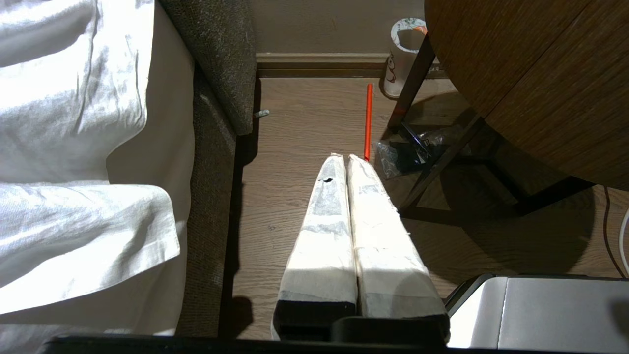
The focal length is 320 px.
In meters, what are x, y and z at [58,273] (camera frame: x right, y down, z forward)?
(-0.146, 0.052, 0.179)

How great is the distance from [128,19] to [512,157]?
2.690ft

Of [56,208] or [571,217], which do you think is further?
[571,217]

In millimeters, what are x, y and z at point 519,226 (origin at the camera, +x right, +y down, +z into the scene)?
(459, 101, 709)

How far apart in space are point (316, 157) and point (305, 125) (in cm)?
9.7

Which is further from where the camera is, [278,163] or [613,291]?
[278,163]

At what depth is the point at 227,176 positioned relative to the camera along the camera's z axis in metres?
0.614

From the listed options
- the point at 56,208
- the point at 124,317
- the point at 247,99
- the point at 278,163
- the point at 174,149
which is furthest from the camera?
the point at 278,163

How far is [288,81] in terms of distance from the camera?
2.887 ft

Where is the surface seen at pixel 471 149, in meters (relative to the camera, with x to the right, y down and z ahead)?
(0.379, -0.078, 0.770)

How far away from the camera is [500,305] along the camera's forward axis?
424 mm

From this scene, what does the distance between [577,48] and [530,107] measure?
64mm

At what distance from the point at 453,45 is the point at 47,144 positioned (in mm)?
344

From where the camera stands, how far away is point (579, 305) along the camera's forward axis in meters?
0.420

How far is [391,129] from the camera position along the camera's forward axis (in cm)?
80.2

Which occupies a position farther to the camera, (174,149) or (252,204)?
(252,204)

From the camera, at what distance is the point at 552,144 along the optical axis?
287 mm

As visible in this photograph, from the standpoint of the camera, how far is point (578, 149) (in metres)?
0.273

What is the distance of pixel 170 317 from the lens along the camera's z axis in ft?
1.137

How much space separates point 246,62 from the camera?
2.071ft

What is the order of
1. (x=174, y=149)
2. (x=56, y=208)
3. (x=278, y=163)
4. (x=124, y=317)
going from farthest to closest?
(x=278, y=163)
(x=174, y=149)
(x=124, y=317)
(x=56, y=208)

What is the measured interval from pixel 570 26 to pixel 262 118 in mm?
711

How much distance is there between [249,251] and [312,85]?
47.1 centimetres
